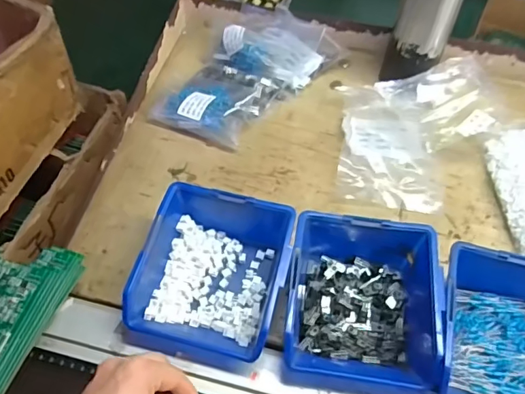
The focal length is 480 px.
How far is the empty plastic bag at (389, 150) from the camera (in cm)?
53.6
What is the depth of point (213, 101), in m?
0.55
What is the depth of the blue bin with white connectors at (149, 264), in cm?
42.1
